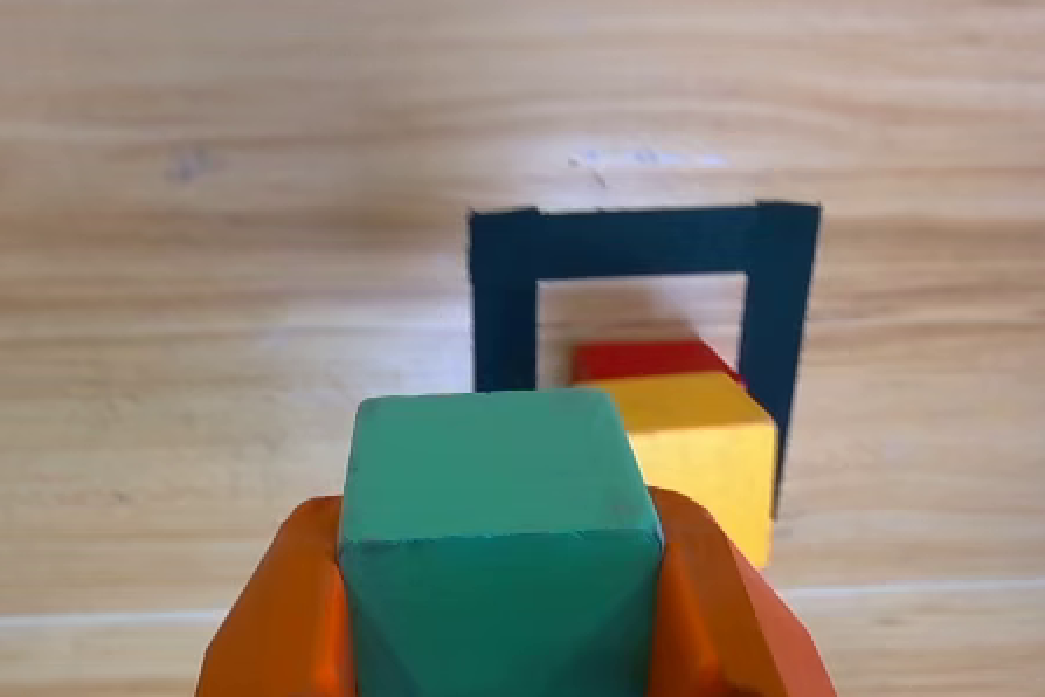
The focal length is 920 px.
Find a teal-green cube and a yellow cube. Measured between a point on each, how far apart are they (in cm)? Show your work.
Teal-green cube: pixel (496, 527), depth ≈ 11.8 cm
Yellow cube: pixel (704, 438), depth ≈ 20.7 cm
Gap across the image ≈ 5.5 cm
Depth gap = 20.7 − 11.8 = 8.9 cm
Straight-line distance = √(gap across the image² + depth gap²) = √(5.5² + 8.9²) = 10.5 cm
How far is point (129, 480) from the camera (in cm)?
29.4
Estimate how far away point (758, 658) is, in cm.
10.0
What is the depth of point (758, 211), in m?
0.265
